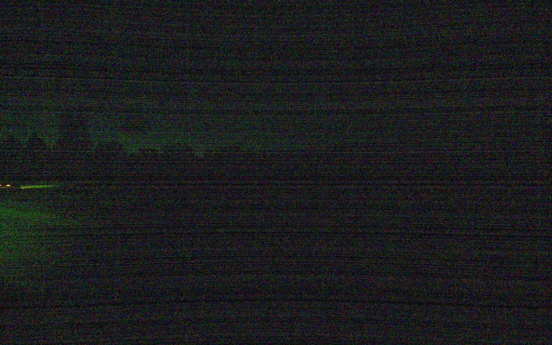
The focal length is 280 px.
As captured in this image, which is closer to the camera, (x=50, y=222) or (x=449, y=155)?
(x=50, y=222)

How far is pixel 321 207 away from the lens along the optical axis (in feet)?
47.0

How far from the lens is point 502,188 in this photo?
102ft

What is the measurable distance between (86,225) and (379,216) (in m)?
11.3

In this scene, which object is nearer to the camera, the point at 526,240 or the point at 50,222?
the point at 526,240

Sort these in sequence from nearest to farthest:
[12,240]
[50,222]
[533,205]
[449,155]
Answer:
1. [12,240]
2. [50,222]
3. [533,205]
4. [449,155]

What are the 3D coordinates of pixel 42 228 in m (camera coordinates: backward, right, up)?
(-9.20, -7.62, -1.58)

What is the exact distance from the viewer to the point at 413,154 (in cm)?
5588

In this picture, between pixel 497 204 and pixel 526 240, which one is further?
pixel 497 204

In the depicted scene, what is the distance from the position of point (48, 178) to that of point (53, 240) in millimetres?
86791

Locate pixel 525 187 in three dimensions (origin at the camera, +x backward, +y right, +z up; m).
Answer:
(-30.44, 26.87, -1.04)

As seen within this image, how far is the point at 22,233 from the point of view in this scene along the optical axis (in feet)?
27.3

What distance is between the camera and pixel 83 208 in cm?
1585

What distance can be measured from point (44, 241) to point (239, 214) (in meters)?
7.26

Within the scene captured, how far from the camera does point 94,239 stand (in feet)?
24.0

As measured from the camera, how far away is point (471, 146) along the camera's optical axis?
252 ft

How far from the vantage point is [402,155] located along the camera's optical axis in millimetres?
64074

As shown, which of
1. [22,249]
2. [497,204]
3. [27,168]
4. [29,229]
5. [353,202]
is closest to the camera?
[22,249]

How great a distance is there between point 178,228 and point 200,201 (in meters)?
13.1

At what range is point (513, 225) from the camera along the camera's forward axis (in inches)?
385

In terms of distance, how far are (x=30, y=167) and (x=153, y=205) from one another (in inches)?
3016

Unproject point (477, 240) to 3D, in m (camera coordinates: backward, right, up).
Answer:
(-7.26, 5.16, -1.56)

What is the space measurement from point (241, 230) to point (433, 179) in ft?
156
